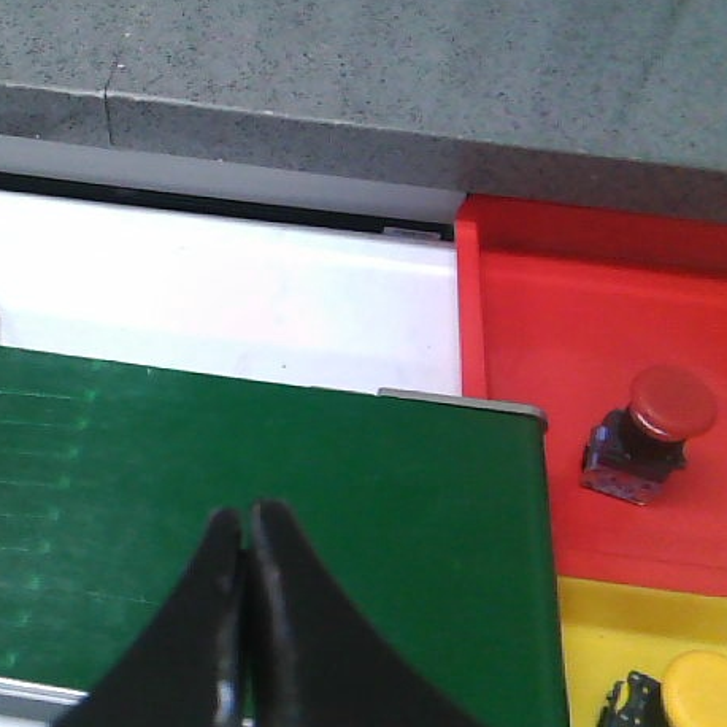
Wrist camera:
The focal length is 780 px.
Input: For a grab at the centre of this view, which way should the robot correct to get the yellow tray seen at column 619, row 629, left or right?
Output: Right
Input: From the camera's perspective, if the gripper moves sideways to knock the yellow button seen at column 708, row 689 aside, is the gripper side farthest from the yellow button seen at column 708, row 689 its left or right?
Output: Left
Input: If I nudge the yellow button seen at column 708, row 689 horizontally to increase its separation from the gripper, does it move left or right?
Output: Right
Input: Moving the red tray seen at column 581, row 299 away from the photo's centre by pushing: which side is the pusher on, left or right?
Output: Left
